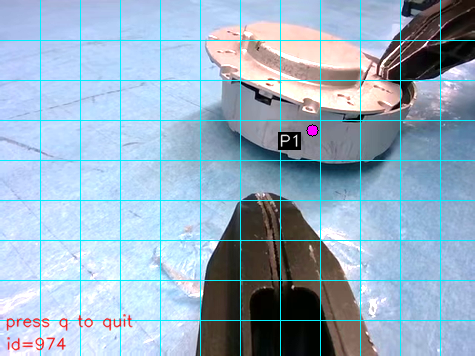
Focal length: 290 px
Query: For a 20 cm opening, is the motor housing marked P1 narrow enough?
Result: Yes.
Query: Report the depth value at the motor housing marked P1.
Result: Approx. 12.6 cm.
